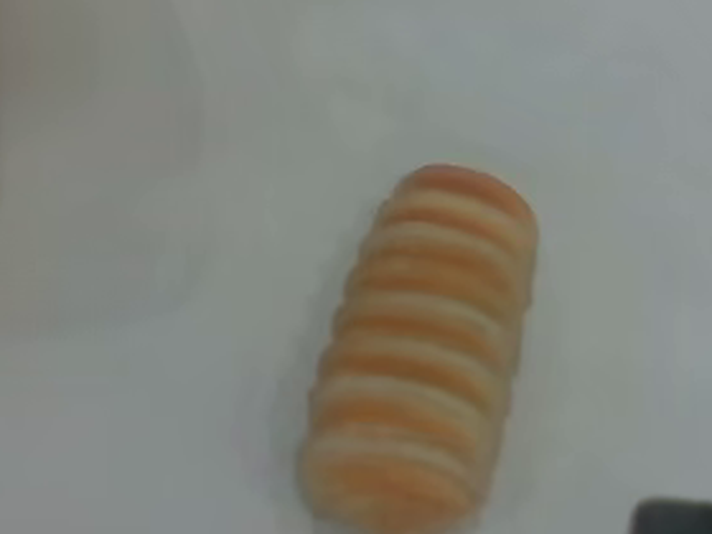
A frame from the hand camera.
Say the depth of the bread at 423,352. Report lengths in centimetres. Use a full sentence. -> The image puts the bread at 423,352 at a depth of 50.6 cm.
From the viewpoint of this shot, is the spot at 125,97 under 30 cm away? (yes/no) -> No
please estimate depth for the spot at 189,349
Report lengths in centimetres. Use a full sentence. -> The range from the camera to the spot at 189,349 is 54.4 cm.
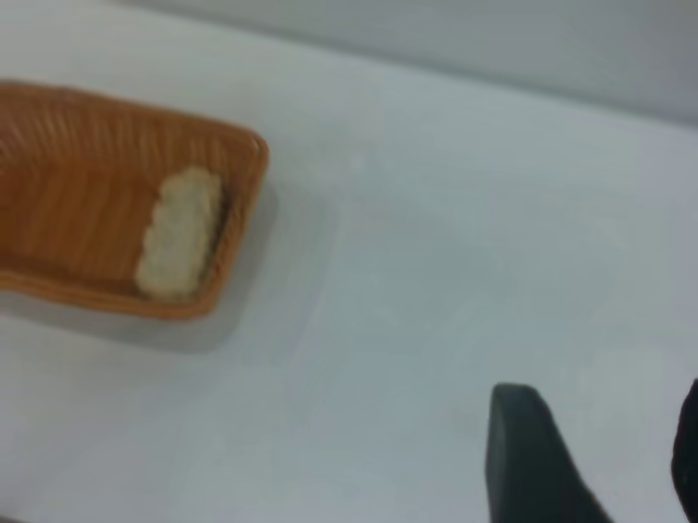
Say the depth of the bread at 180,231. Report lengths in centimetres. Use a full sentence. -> The image puts the bread at 180,231 at a depth of 61.4 cm.
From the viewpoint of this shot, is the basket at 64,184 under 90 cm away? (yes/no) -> Yes
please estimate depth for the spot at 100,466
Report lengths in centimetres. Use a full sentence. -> The range from the camera to the spot at 100,466 is 57.1 cm.
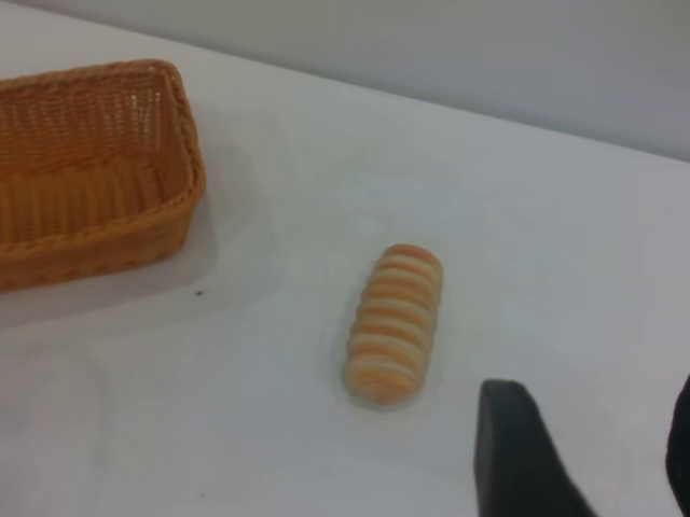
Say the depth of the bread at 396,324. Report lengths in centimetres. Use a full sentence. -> The image puts the bread at 396,324 at a depth of 50.5 cm.
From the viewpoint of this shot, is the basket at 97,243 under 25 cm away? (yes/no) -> No
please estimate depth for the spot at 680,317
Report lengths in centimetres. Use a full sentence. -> The range from the camera to the spot at 680,317 is 57.8 cm.
